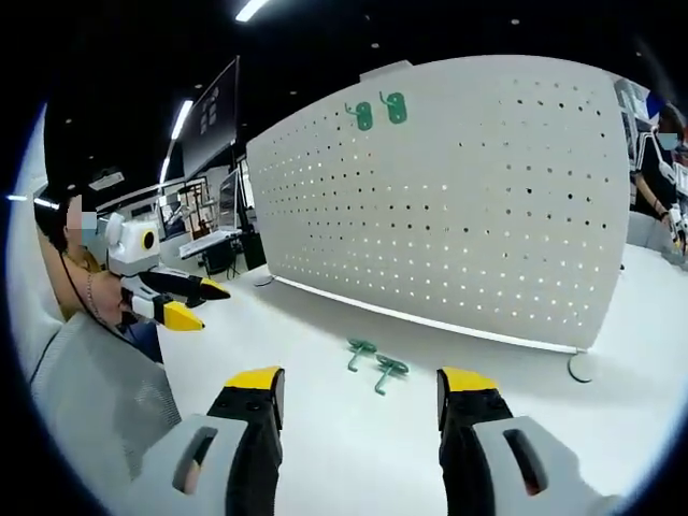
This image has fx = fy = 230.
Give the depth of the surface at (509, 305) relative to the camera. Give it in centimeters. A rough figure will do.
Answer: Somewhere near 24 cm.
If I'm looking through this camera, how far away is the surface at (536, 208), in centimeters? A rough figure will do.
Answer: It's about 19 cm away.
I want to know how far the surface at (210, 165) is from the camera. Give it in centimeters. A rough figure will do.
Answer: Depth: 71 cm.
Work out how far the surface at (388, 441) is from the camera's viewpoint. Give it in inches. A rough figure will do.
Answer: Roughly 7 in.
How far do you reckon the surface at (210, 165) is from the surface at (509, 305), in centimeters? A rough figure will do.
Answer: About 101 cm.
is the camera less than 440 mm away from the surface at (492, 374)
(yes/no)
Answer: Yes
